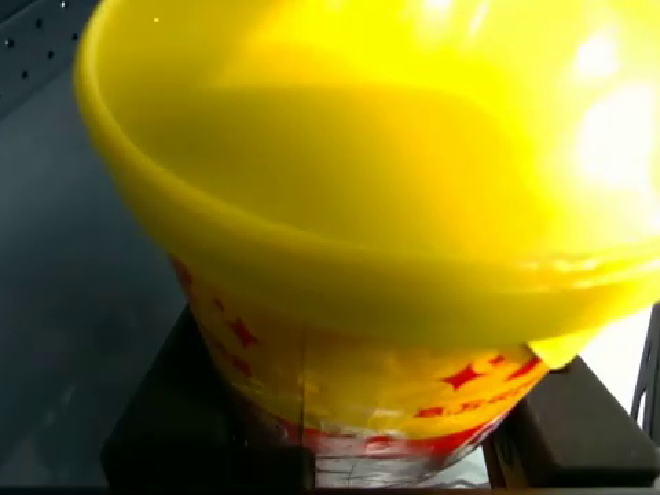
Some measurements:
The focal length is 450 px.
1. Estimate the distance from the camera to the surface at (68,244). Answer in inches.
10.3
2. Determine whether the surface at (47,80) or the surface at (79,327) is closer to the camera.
surface at (79,327)
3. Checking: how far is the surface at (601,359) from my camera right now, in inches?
18.7
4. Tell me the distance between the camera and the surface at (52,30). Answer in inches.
12.2
